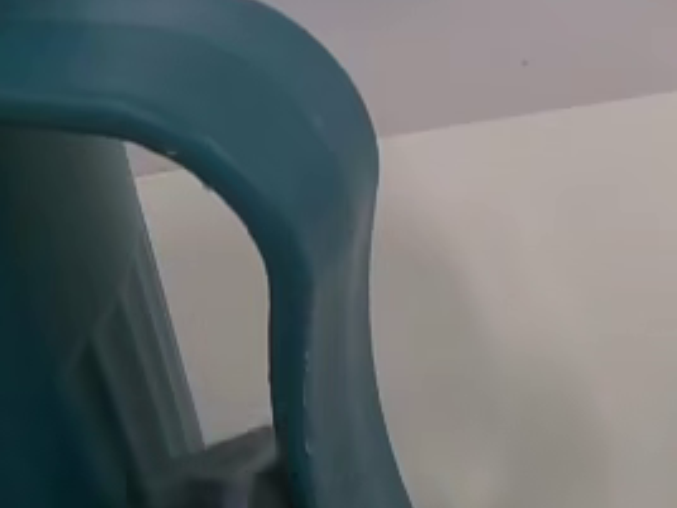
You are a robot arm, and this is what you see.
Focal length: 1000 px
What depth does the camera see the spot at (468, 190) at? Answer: 19.7 cm
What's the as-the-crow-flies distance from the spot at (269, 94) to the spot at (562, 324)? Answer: 10.2 cm
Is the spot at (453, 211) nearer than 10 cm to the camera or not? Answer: No
